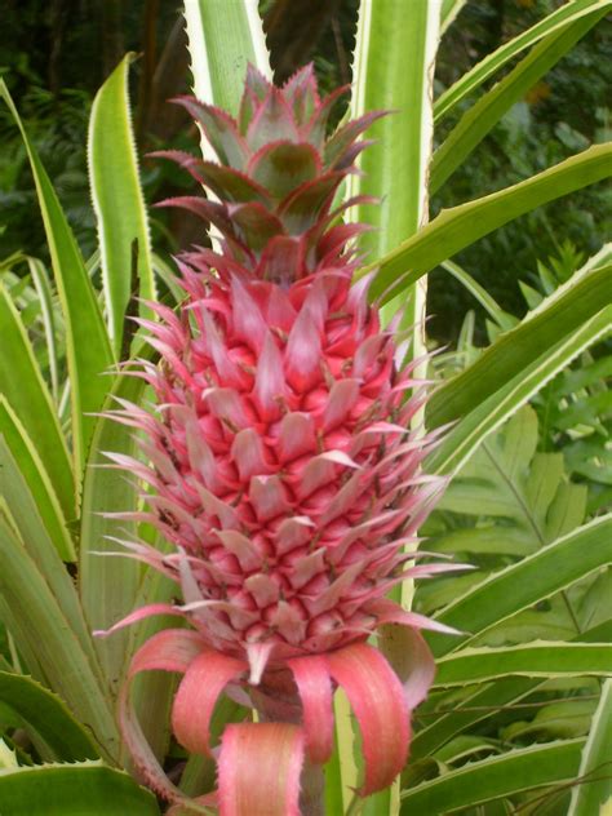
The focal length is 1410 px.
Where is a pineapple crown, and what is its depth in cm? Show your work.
Location: (276, 176)
Edge pixels: (251, 65), (287, 284)
Size in the image = √((287 - 251)² + (284 - 65)²) = 222 px
Actual size ≈ 7.6 cm
Distance from the camera = focal length · actual size / size in the image = 1410 · 7.6 / 222 = 48.3 cm
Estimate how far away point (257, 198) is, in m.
0.477
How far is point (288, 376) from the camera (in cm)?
47.6
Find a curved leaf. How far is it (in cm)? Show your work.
Location: (119, 199)
Edge pixels: (119, 354), (122, 60)
Size in the image = √((122 - 119)² + (354 - 60)²) = 294 px
Actual size ≈ 15.6 cm
Distance from the camera = focal length · actual size / size in the image = 1410 · 15.6 / 294 = 74.8 cm
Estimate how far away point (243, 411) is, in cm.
47.4
